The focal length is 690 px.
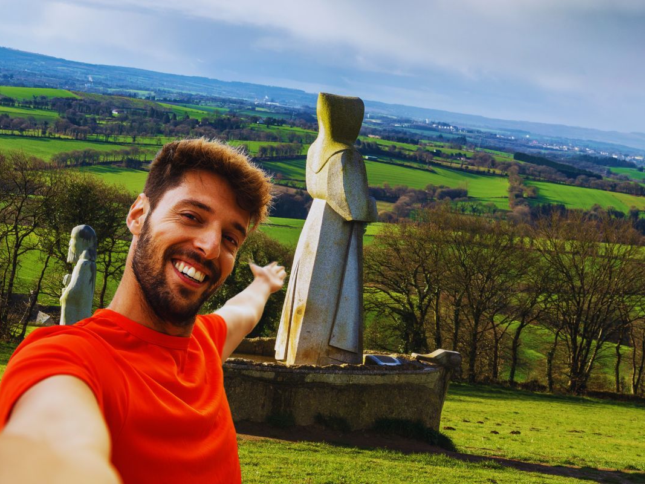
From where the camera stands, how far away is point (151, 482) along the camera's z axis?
1.84 meters

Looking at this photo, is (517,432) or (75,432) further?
(517,432)

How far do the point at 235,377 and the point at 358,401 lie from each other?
90.6 inches

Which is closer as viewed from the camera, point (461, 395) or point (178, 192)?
point (178, 192)

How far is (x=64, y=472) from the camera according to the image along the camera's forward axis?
1080mm

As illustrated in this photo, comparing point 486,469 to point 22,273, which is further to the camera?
point 22,273

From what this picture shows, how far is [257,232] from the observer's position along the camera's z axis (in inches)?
1231

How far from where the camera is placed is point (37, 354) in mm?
1484

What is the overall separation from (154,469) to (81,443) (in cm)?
67

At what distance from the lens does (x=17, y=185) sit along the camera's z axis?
29556 mm

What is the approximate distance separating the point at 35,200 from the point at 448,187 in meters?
53.6

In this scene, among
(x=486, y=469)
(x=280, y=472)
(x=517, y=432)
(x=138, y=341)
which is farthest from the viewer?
(x=517, y=432)

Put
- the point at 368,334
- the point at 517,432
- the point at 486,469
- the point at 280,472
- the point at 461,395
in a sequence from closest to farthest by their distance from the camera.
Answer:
the point at 280,472, the point at 486,469, the point at 517,432, the point at 461,395, the point at 368,334

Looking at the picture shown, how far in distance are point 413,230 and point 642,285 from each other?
12.2m

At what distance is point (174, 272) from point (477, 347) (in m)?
34.7

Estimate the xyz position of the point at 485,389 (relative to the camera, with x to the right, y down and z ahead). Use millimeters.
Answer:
(7381, 6655, 30980)

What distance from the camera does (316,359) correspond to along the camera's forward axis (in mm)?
13112

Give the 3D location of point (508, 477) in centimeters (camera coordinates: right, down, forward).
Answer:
(312, 396, 1151)

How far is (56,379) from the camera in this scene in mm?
1419

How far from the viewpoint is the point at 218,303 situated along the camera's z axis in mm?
31036

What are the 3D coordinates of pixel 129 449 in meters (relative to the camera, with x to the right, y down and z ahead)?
(-0.49, 0.53, 1.77)

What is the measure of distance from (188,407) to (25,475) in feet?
3.27

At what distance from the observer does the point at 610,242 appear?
36480 millimetres
